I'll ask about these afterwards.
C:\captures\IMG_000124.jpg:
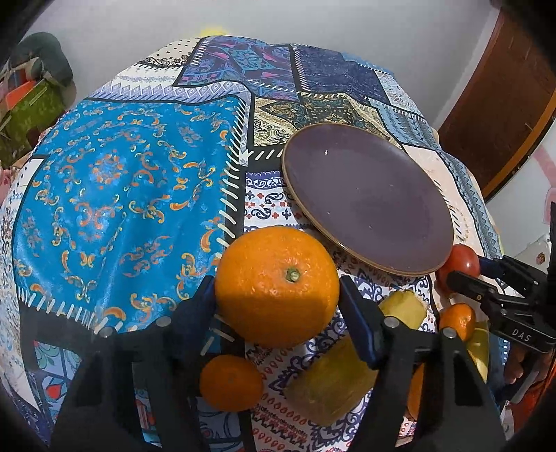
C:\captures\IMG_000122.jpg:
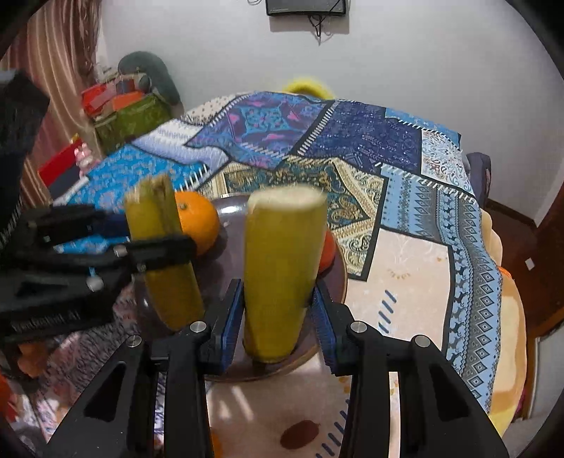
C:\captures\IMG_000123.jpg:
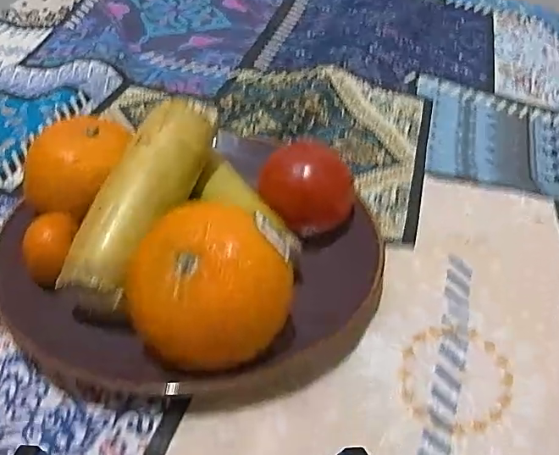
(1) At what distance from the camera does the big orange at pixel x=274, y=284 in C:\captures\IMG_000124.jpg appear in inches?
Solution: 3.5 inches
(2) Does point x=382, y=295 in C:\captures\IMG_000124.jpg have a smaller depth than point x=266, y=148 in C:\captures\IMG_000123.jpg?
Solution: yes
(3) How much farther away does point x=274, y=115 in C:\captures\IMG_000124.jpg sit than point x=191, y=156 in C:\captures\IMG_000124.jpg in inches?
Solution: 2.5 inches
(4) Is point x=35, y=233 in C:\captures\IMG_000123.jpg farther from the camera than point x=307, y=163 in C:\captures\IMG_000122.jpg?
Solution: no
